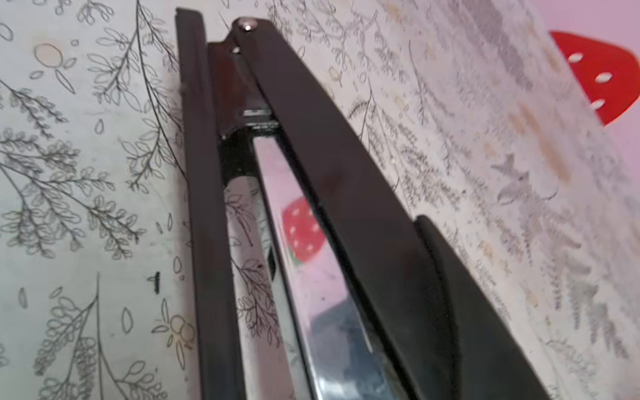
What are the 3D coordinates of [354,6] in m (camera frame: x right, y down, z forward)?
(0.020, -0.120, 0.306)

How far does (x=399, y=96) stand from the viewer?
0.950 feet

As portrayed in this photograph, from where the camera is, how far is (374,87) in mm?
273

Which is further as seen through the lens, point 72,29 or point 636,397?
point 636,397

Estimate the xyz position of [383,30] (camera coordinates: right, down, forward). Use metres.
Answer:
(0.040, -0.107, 0.317)

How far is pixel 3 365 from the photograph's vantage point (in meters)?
0.092

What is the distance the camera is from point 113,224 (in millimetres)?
125

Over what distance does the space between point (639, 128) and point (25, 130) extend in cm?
70.6

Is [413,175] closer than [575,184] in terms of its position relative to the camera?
Yes

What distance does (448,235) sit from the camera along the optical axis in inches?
10.00

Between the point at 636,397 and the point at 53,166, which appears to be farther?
the point at 636,397

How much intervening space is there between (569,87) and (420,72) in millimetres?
358

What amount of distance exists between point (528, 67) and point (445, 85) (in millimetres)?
222

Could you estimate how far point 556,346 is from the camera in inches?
10.97

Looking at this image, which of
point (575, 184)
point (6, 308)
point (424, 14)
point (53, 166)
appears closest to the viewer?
point (6, 308)

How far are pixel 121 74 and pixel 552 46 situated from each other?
62.6 centimetres

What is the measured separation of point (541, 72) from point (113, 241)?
0.536 meters

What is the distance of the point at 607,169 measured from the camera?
1.769 feet

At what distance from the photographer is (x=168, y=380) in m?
0.116

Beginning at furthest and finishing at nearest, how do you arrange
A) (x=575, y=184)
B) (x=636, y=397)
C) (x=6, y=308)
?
(x=575, y=184)
(x=636, y=397)
(x=6, y=308)

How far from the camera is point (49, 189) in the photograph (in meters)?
0.117

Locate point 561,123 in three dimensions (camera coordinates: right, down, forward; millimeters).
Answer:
(240, -72, 501)

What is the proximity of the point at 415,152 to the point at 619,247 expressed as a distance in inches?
11.08
